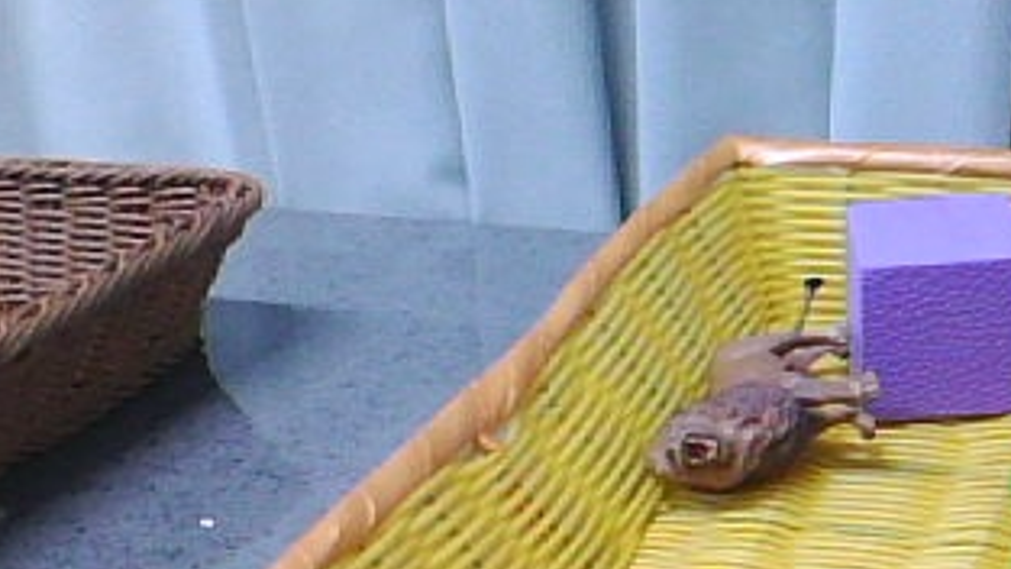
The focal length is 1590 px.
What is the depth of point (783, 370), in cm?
54.3
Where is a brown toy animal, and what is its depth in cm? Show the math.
Pixel: (744, 431)
Edges: (649, 452), (834, 375)
Apparent span = sqrt((834 - 649)^2 + (452 - 375)^2) = 200 px
Actual span ≈ 6.8 cm
Depth = focal length * actual span / apparent span = 1590 * 6.8 / 200 = 54.1 cm
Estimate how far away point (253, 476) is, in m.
0.577
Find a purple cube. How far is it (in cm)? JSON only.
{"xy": [938, 266], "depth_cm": 53.6}
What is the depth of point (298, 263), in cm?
79.0
